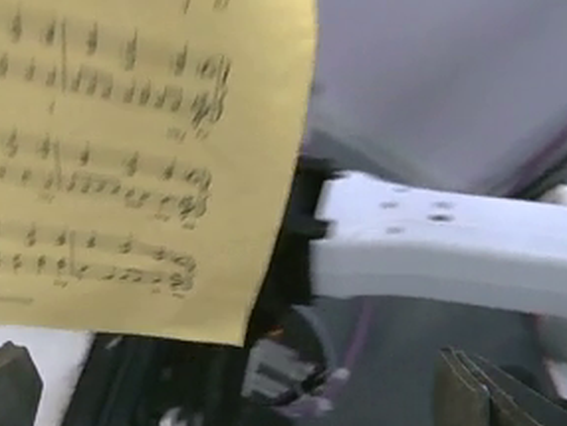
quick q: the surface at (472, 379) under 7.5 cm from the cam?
No
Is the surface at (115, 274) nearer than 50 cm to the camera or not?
Yes
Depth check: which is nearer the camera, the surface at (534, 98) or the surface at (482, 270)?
The surface at (482, 270)
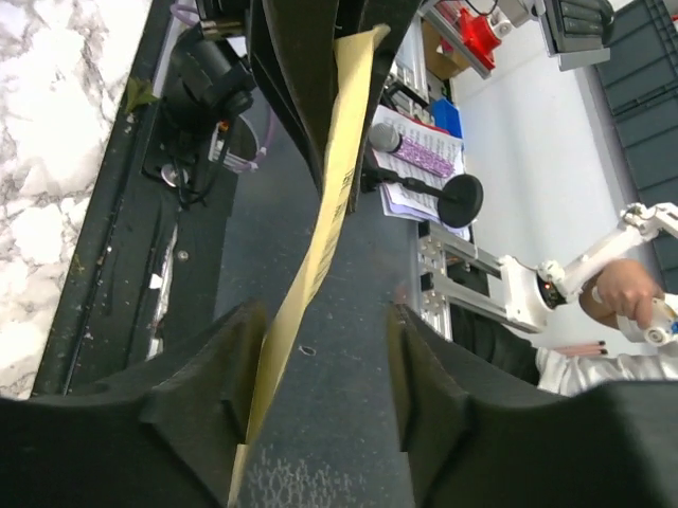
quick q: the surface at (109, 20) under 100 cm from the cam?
Yes
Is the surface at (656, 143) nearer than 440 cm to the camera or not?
Yes
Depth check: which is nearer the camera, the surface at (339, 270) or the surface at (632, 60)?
The surface at (339, 270)
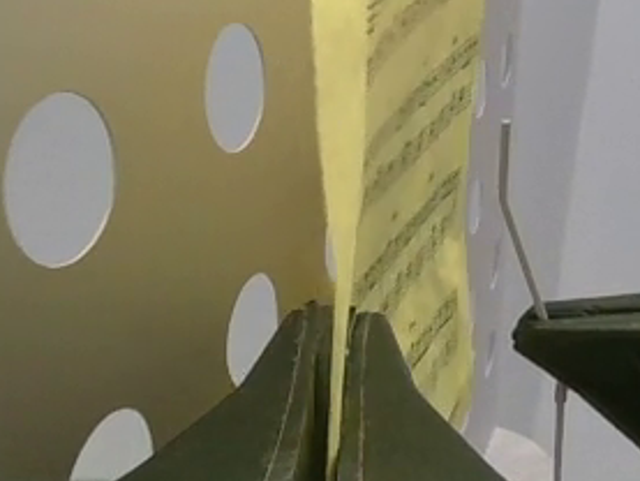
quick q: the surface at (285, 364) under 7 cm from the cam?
No
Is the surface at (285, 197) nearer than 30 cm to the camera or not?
Yes
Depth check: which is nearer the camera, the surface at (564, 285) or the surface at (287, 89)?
The surface at (287, 89)
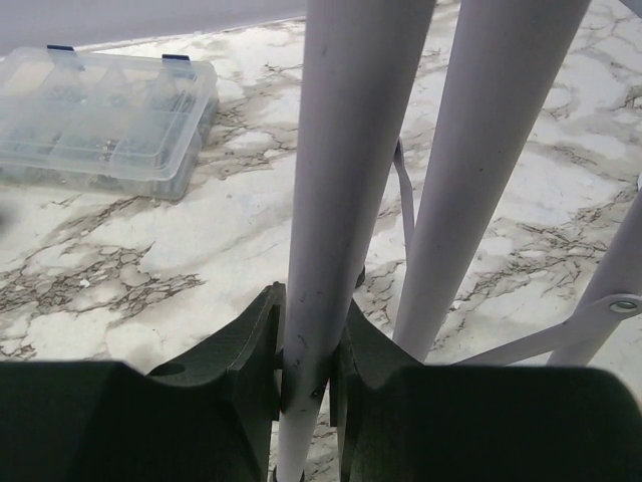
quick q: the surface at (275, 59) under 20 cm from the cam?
No
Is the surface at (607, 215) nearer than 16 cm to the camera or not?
No
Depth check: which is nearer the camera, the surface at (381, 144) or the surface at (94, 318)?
The surface at (381, 144)
